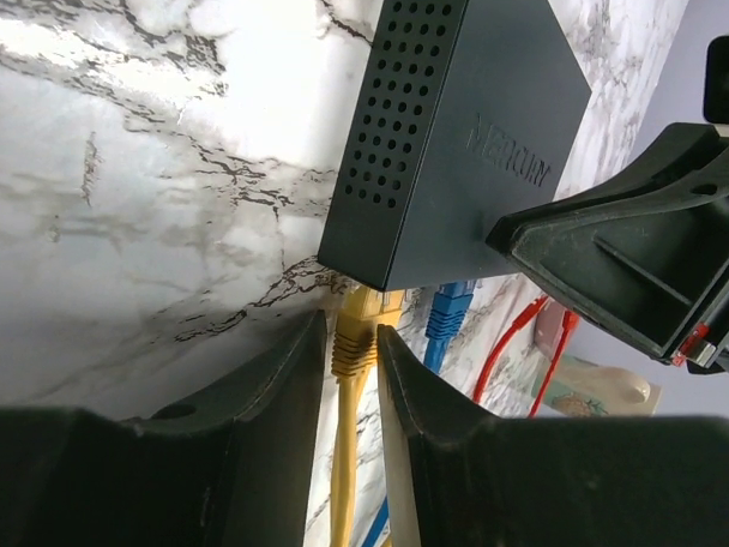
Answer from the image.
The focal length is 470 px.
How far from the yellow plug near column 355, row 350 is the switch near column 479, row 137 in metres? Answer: approximately 0.077m
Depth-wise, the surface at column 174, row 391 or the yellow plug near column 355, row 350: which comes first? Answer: the surface at column 174, row 391
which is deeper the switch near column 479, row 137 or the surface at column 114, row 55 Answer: the switch near column 479, row 137
